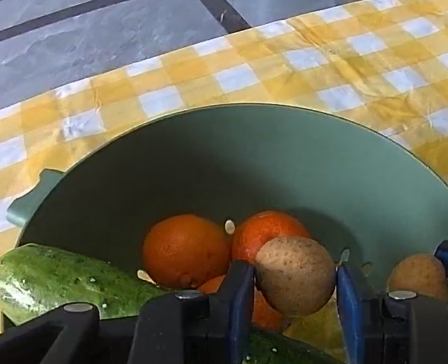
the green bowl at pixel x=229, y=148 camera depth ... 265 mm
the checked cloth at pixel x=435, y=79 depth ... 389 mm
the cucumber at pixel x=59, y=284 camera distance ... 165 mm
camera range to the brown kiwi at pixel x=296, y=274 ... 147 mm
